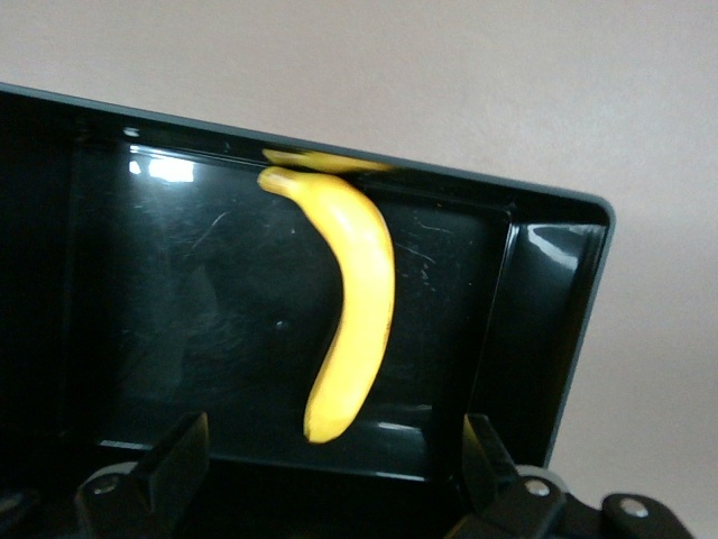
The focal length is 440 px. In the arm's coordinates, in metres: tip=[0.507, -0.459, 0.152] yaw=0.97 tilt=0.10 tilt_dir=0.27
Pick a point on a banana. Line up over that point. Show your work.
Banana: at (357, 297)
Spot straight below the gripper: (333, 342)
Error right in the image ≈ 0.017 m
Error up in the image ≈ 0.031 m
Image right, in the arm's axes = (cos(yaw), sin(yaw)) = (cos(0.97), sin(0.97)) = (0.565, 0.825)
Image up, in the arm's axes = (-sin(yaw), cos(yaw)) = (-0.825, 0.565)
Move = error right * image right + error up * image up = 0.017 * (0.565, 0.825) + 0.031 * (-0.825, 0.565) = (-0.016, 0.032) m
Goal = tip + move = (0.507, -0.459) + (-0.016, 0.032) = (0.491, -0.427) m
Length of the move = sqrt((-0.016)^2 + 0.032^2) = 0.036 m
Lined up before the move (within 0.02 m)? 0.036 >= 0.02, so no
